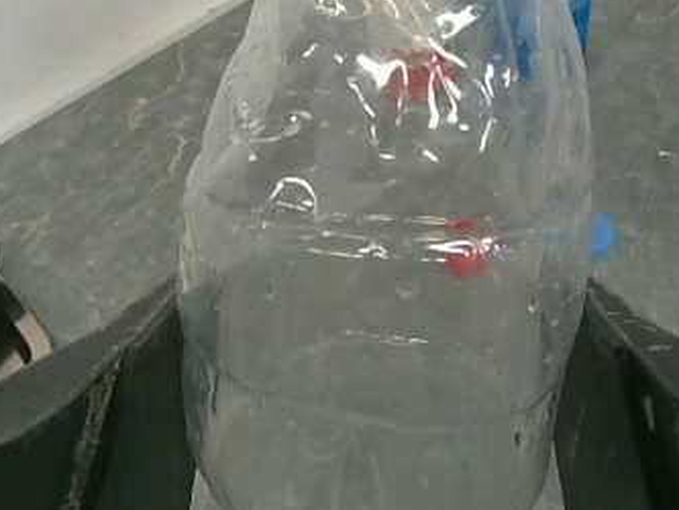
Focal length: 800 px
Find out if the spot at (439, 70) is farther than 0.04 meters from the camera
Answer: Yes.
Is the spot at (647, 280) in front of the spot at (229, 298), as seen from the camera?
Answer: No.
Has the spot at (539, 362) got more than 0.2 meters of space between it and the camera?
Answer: No.
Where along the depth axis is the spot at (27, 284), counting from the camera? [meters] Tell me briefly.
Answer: The estimated depth of the spot at (27, 284) from the camera is 0.58 meters.
